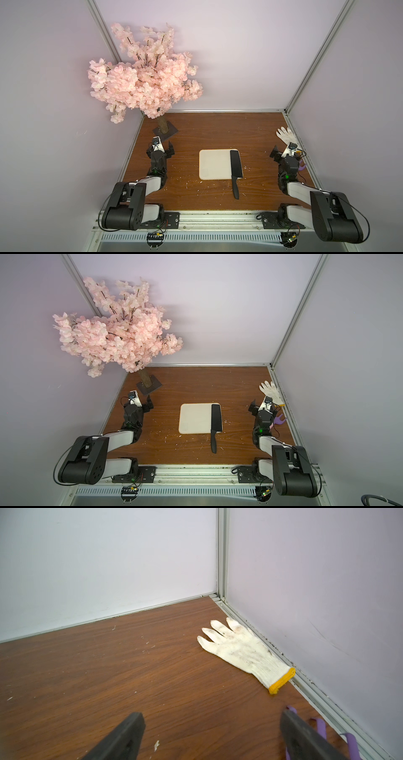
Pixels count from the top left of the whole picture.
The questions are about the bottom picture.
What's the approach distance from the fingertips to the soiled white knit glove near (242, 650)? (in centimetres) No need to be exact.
20
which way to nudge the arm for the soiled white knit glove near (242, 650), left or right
right
